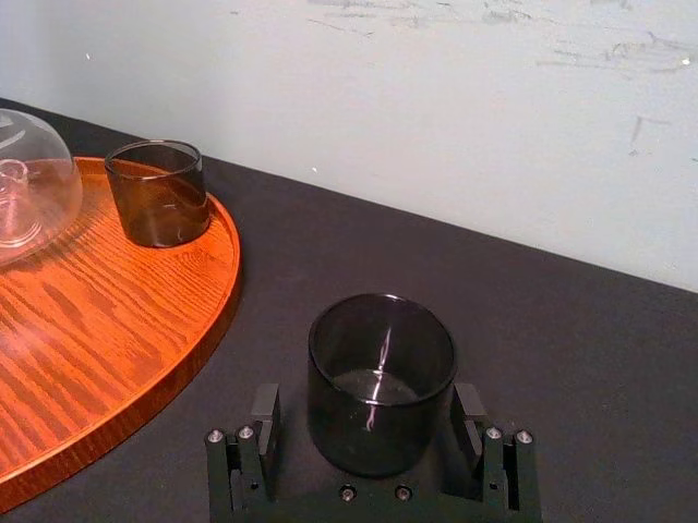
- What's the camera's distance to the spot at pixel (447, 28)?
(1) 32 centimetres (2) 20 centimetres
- (1) 32 centimetres
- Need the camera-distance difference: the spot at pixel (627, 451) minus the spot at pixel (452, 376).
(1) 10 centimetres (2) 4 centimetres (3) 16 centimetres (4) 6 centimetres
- (2) 4 centimetres
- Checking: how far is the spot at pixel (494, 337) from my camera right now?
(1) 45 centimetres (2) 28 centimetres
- (2) 28 centimetres
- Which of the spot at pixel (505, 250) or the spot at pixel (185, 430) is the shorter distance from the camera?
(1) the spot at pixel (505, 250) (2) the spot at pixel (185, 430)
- (2) the spot at pixel (185, 430)
